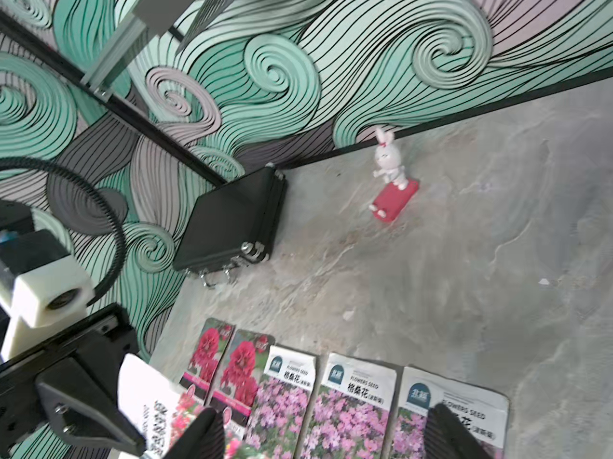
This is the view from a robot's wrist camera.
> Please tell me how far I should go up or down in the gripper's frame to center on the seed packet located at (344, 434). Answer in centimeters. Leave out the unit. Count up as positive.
-29
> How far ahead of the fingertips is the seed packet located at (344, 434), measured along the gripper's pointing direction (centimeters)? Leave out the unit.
19
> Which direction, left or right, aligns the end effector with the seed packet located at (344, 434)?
right
